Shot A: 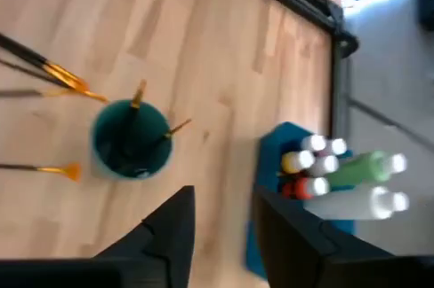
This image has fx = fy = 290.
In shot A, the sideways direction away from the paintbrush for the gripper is right.
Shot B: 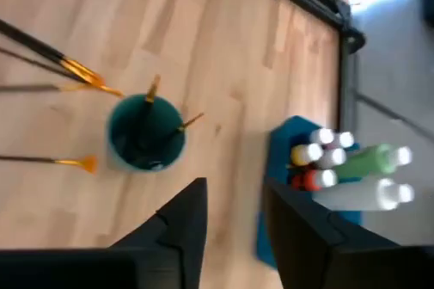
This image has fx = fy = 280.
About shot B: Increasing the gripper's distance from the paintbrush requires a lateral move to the right.
